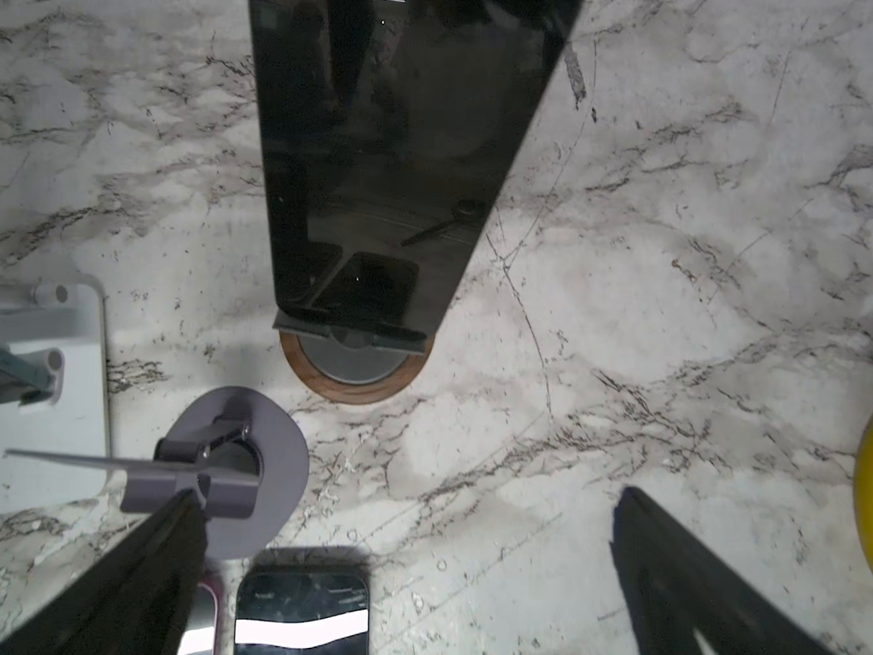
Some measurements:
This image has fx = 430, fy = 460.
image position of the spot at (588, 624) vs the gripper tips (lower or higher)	lower
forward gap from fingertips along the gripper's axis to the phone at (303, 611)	0.071 metres
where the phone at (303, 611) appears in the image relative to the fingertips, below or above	below
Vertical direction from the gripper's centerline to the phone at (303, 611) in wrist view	down
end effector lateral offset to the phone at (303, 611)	left 0.059 metres
